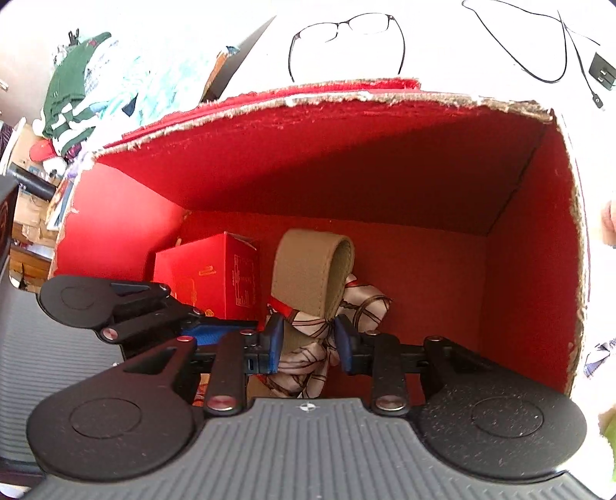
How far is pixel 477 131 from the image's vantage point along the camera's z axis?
0.297 ft

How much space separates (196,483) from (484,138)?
0.441ft

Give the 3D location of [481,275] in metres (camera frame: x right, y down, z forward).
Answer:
(0.114, 0.017, 0.167)

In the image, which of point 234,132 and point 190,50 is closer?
point 234,132

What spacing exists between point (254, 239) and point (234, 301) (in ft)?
0.208

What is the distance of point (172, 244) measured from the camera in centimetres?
27.8

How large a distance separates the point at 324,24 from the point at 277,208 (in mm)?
316

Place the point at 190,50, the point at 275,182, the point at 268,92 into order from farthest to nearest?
the point at 190,50, the point at 275,182, the point at 268,92

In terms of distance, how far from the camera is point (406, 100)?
0.089 metres

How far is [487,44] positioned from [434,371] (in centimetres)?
36.3

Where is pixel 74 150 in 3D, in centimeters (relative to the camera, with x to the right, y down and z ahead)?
(-53.4, -22.7, 46.0)

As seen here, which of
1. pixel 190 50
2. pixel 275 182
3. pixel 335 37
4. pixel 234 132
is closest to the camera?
pixel 234 132

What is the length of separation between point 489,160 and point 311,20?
1.323 feet

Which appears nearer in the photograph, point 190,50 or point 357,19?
point 357,19

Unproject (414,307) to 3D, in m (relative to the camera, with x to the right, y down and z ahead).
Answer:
(0.069, 0.037, 0.179)

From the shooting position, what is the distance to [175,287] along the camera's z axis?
20.7cm

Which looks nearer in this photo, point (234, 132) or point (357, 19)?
point (234, 132)

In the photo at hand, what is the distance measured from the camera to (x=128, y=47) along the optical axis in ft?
1.417

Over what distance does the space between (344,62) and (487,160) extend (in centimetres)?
25.5

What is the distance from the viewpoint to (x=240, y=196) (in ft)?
0.706

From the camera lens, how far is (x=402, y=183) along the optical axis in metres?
0.145

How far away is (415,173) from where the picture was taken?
0.434 feet

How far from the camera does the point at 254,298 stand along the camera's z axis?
0.216m
